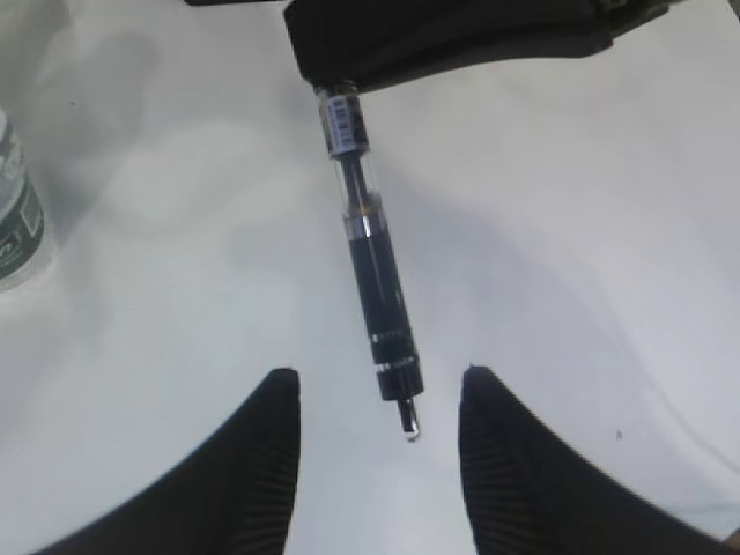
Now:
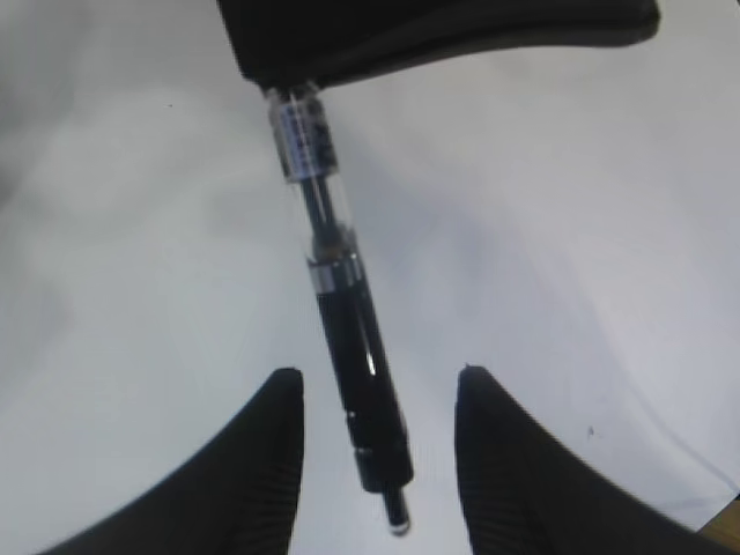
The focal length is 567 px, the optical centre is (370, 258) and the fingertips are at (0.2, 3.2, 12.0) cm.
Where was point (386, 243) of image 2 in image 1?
[415, 253]
